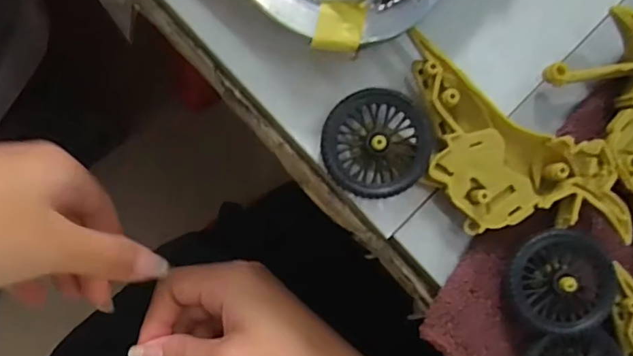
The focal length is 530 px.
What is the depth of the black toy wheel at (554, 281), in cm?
19.4
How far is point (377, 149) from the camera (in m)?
0.183
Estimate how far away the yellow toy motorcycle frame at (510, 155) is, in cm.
19.3
